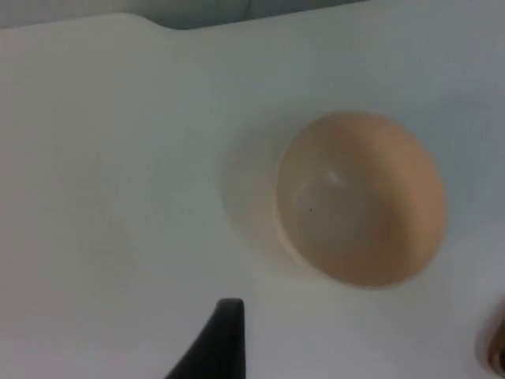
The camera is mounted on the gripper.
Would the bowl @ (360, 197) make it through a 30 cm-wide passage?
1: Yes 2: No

1

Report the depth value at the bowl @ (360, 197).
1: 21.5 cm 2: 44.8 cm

2

